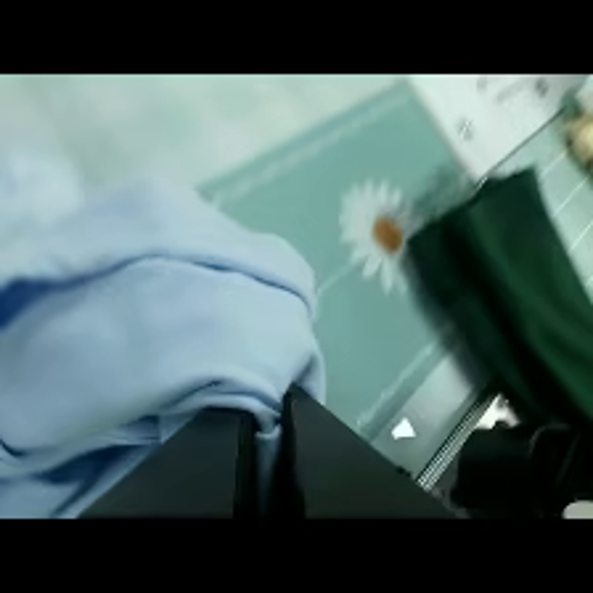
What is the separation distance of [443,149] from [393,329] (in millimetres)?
257

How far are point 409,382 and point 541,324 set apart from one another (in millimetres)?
146

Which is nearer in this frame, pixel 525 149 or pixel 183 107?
pixel 183 107

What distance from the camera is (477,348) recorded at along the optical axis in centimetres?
64.7

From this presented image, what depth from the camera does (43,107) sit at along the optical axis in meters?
0.482

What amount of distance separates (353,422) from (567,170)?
0.554m

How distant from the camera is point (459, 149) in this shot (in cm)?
75.4

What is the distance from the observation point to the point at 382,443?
0.557m

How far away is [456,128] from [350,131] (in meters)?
0.179

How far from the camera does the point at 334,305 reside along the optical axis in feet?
1.881

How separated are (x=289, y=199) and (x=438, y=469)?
27.9cm

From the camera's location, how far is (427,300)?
64.6 centimetres

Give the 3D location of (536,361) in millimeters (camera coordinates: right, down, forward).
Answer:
(252, 53, 617)

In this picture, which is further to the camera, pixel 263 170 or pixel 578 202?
pixel 578 202

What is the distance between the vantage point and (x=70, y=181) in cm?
47.0

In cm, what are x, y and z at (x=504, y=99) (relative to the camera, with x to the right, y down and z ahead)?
(30.3, -27.6, 84.4)

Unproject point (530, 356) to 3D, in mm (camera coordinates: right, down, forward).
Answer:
(248, 48, 619)

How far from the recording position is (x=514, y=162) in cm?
80.8

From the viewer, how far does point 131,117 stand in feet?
1.714

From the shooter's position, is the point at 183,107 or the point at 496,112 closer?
the point at 183,107

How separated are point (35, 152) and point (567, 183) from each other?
2.304 feet
